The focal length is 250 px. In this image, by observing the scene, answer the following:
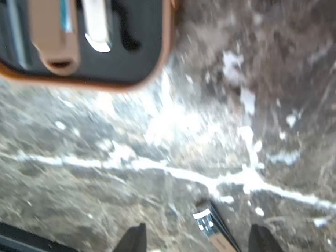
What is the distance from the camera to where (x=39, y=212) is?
208 mm

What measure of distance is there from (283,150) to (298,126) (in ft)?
0.057

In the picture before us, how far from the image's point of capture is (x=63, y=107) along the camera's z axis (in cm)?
16.6

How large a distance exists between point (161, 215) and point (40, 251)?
11.0 cm

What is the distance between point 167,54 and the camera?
12.5 centimetres

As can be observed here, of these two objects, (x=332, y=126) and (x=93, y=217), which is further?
(x=93, y=217)

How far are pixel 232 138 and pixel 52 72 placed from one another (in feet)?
0.360

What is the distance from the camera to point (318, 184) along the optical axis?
6.11 inches

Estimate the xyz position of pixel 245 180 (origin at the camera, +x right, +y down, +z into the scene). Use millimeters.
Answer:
(52, 33, 164)

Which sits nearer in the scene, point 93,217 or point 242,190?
point 242,190

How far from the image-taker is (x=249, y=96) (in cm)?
14.0

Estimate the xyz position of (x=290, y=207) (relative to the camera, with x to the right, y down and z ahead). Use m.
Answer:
(0.084, 0.051, 0.166)

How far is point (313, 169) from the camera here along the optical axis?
15.2 cm

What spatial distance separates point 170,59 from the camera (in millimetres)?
140

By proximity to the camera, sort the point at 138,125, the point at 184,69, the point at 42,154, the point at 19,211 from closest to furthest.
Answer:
1. the point at 184,69
2. the point at 138,125
3. the point at 42,154
4. the point at 19,211

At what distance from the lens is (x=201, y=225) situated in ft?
0.595

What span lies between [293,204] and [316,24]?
0.361ft

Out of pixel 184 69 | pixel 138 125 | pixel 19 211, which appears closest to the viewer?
pixel 184 69

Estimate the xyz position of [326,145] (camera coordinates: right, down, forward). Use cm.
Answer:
(9.7, 1.1, 14.4)

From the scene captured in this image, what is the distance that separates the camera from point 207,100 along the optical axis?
0.146 metres

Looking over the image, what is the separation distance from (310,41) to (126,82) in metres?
0.101

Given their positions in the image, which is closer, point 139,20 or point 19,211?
point 139,20

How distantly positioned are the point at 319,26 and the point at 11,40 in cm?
16.4
